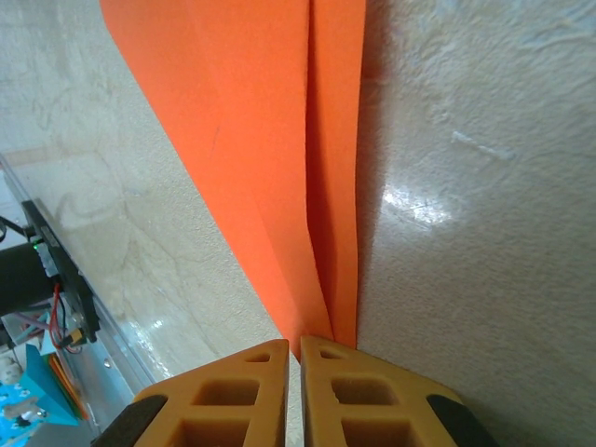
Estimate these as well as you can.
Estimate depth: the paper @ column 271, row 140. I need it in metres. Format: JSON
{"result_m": 0.075}

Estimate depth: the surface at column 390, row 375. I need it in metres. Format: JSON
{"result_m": 0.071}

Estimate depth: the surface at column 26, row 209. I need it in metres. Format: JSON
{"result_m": 0.413}

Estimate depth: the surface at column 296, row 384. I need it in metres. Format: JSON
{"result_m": 0.103}

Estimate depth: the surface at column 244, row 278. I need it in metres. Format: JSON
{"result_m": 0.108}

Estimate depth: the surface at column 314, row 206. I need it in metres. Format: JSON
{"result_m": 0.073}

